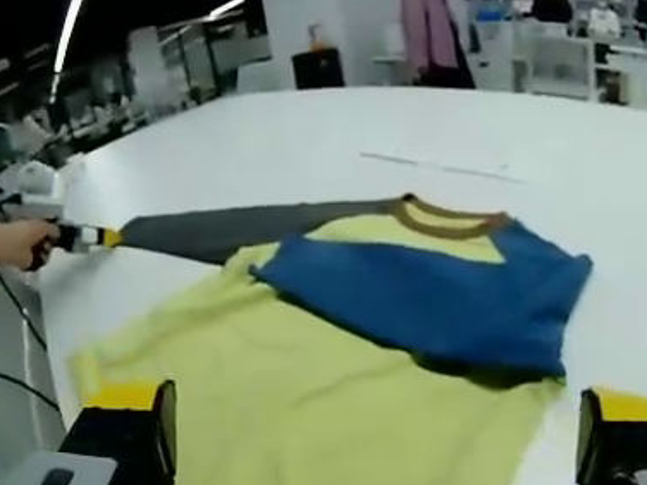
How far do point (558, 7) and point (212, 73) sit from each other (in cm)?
469.4

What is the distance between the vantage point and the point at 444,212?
1.314ft

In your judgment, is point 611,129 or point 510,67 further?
point 510,67

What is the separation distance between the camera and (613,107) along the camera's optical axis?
666 mm

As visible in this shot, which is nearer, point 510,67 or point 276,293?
point 276,293

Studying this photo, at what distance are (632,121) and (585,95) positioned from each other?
145.3cm

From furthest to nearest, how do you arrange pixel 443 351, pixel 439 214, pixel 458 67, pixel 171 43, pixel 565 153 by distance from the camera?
pixel 171 43, pixel 458 67, pixel 565 153, pixel 439 214, pixel 443 351

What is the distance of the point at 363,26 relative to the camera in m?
2.72

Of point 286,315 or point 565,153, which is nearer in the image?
point 286,315

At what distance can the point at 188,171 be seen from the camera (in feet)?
2.57

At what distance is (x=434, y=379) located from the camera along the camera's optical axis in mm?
226

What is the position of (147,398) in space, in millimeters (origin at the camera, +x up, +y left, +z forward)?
(-47, 54, 93)

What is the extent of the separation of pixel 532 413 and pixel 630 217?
29.5 cm

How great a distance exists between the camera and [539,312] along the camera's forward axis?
0.747ft

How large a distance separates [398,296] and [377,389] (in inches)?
3.51

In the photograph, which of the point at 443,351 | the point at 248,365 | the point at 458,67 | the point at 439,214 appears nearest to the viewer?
the point at 443,351

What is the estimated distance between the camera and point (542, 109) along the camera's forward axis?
722mm

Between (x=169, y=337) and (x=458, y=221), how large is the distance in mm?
320

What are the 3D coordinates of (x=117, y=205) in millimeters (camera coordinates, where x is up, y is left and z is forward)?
(72, 449, 700)

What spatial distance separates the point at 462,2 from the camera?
199.5 centimetres

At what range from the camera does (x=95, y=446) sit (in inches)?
2.68

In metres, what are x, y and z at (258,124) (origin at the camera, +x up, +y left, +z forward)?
(0.349, 0.200, 1.044)

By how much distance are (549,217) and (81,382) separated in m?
0.52
